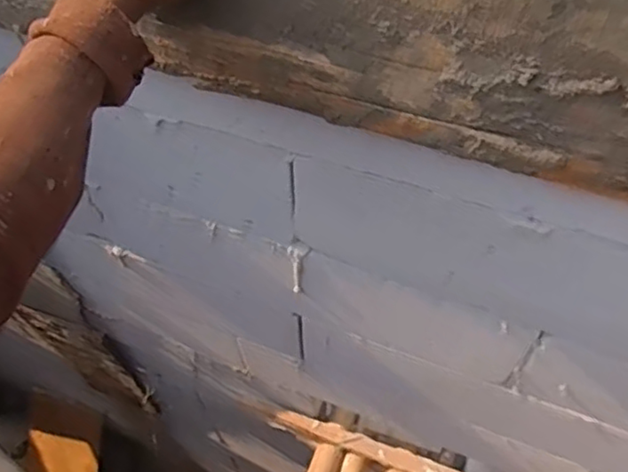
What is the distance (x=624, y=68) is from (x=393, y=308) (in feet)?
1.567

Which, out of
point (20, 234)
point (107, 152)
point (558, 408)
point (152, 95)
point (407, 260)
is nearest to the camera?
point (20, 234)

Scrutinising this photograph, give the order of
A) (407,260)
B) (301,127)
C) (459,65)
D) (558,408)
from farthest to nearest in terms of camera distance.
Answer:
(558,408) → (407,260) → (301,127) → (459,65)

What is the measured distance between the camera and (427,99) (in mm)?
457

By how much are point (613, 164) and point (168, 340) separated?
110.1 cm

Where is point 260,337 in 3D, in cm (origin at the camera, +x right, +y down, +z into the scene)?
(-9.6, 17.0, 112.5)

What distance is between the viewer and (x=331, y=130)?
0.543 m

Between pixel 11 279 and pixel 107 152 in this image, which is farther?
pixel 107 152

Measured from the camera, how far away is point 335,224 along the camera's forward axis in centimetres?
71.3

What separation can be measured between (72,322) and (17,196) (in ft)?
4.041

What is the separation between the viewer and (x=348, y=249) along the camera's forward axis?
74.6 cm

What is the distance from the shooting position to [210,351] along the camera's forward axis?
1.329m

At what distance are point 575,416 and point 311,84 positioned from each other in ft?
2.106

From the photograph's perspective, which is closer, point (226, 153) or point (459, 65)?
point (459, 65)

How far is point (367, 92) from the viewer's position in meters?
0.470

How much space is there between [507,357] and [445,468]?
0.677 metres

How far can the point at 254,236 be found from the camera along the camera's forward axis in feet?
2.580

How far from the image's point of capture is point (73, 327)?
1515 mm

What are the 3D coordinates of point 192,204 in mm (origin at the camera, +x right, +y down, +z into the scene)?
(-151, -40, 775)

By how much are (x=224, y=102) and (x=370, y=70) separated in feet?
0.605

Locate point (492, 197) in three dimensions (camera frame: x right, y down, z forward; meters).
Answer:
(0.151, -0.035, 0.559)

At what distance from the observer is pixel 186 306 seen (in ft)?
3.793

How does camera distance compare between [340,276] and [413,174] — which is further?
[340,276]
